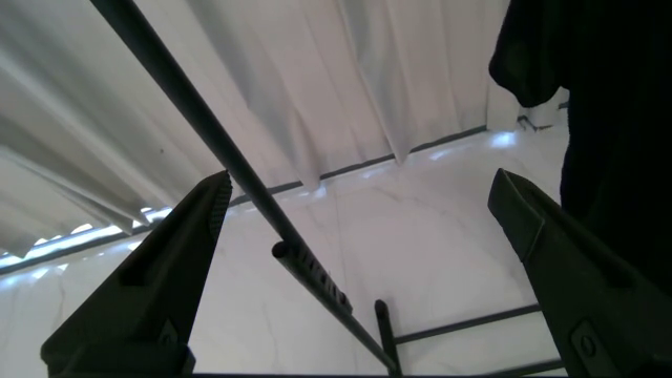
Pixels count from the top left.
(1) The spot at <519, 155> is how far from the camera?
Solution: Approximately 125.5 centimeters
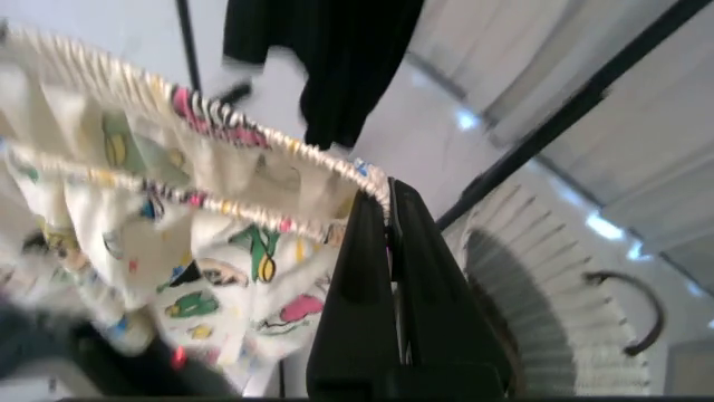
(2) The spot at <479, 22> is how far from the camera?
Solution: Approximately 124.7 centimeters
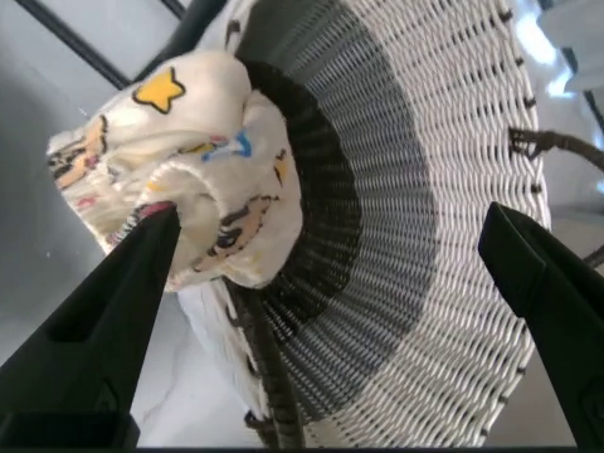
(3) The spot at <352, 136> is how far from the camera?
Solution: Approximately 55.1 centimeters
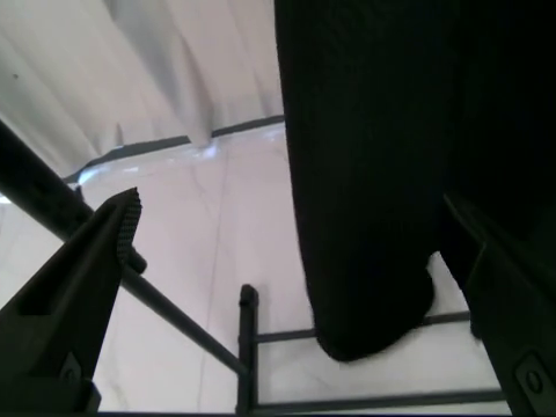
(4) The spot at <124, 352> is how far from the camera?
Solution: Approximately 88.7 centimeters
